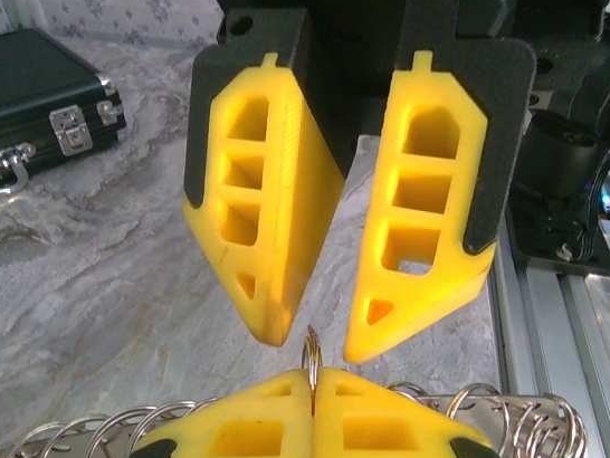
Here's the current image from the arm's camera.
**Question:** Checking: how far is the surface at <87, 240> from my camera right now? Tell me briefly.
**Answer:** Roughly 33.2 cm.

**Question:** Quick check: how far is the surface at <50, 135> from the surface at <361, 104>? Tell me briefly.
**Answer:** Best guess: 33.3 cm.

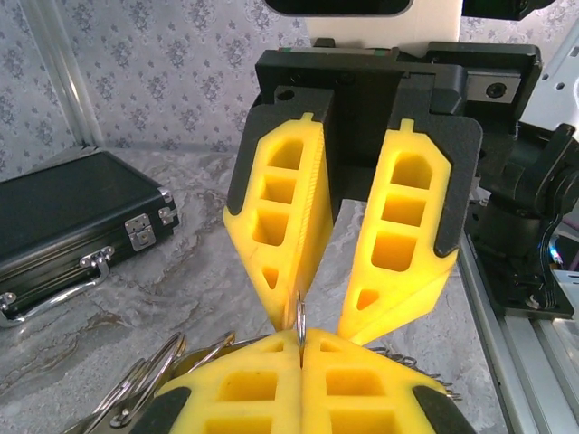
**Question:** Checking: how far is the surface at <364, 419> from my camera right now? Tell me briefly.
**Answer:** Roughly 5.9 cm.

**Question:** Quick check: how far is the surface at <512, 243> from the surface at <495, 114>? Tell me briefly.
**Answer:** Best guess: 30.1 cm.

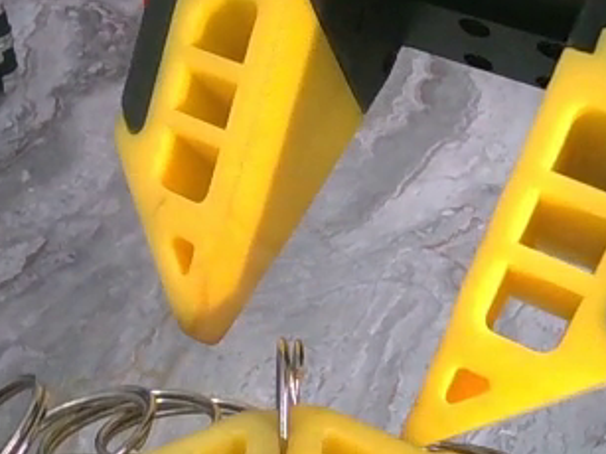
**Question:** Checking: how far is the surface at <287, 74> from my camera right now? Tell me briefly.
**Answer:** Roughly 12.5 cm.

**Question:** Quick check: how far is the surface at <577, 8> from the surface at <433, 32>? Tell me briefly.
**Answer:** Best guess: 3.3 cm.

